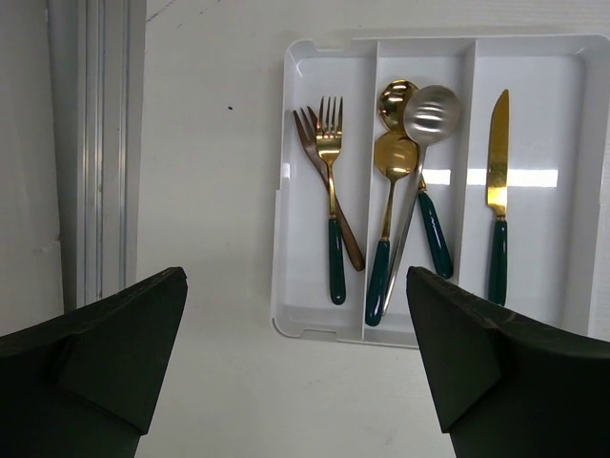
Work out how far the spot at column 141, row 87 is from the camera's viewpoint. [metres] Digits only. 0.388
Need depth of the spot at column 284, row 430 from the camera. [metres] Digits only. 0.389
How far does the spot at column 450, row 234 lie from the point of view of this shot? [metres] Digits only. 0.344
